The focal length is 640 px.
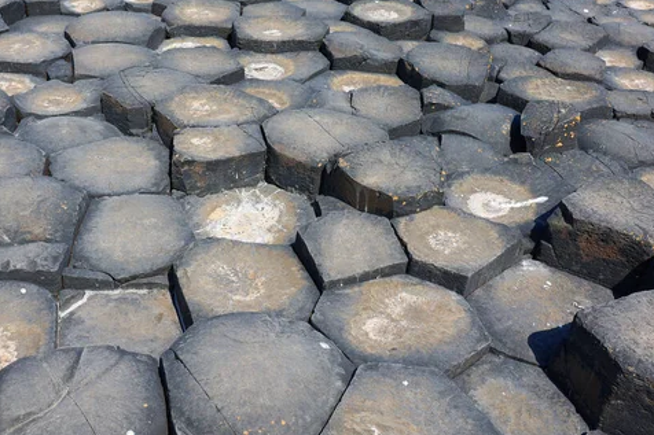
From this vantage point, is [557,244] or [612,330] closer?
[612,330]

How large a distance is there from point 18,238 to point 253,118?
4.16 ft

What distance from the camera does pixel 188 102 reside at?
10.5 feet

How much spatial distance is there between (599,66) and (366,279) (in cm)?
254

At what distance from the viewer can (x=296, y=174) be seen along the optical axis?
2880 millimetres

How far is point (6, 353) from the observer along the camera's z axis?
1978mm

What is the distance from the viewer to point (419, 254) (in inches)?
93.5

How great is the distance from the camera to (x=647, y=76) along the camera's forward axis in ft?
13.9

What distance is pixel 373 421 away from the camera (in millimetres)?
1790

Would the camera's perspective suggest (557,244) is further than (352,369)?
Yes

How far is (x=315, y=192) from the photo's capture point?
2882 mm

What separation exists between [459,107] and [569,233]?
1.25 m

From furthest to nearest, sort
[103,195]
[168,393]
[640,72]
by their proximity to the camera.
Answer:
[640,72]
[103,195]
[168,393]

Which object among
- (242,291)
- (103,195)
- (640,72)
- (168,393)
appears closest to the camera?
(168,393)

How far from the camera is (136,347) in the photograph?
2.09 m

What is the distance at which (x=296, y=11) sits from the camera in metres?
4.50

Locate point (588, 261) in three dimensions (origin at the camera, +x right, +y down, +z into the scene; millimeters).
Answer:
(982, 166, 2457)

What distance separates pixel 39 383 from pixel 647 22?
507 centimetres

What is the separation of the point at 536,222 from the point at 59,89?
2534 millimetres

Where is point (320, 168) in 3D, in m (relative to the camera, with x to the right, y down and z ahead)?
(-0.03, -0.22, 2.83)

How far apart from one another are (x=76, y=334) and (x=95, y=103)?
160 centimetres

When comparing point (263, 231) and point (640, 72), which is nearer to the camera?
point (263, 231)

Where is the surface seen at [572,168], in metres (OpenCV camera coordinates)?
(1.16, -0.23, 3.10)
